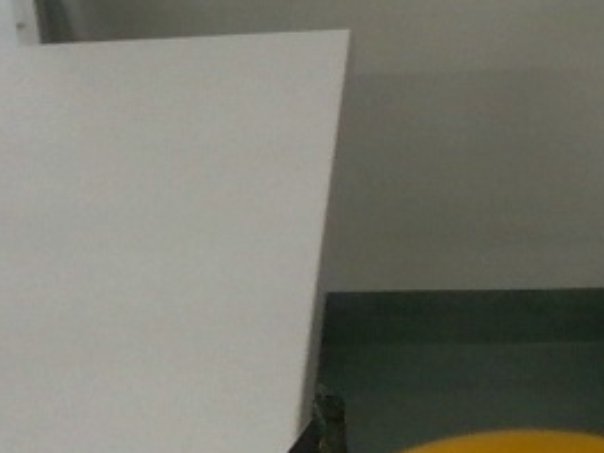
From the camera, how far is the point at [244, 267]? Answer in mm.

505 millimetres.

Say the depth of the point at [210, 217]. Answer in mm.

543 millimetres.

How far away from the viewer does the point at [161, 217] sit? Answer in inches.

21.6 inches.

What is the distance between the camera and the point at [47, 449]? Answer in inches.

17.0 inches.

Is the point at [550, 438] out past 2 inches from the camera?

Yes.

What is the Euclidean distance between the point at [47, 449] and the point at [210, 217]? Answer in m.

0.166 metres.

